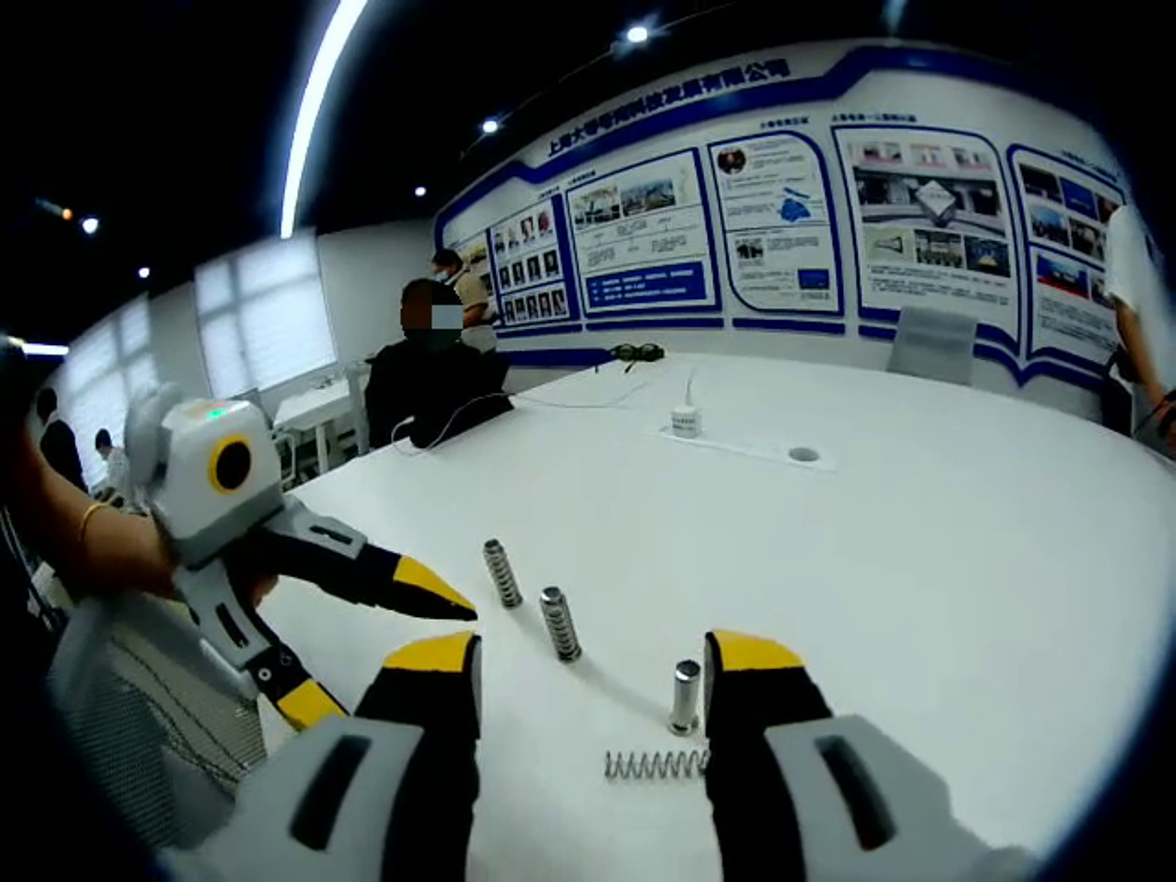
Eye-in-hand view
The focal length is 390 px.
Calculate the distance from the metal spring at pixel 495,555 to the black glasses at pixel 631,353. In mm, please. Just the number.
940
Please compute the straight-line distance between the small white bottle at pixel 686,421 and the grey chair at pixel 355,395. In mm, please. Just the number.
1261
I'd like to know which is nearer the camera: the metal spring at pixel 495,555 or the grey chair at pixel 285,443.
metal spring
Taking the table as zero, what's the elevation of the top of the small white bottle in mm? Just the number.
41
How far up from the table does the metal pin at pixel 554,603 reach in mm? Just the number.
57
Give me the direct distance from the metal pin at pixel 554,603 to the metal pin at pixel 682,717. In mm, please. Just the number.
95
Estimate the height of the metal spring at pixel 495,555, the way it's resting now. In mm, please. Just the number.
55
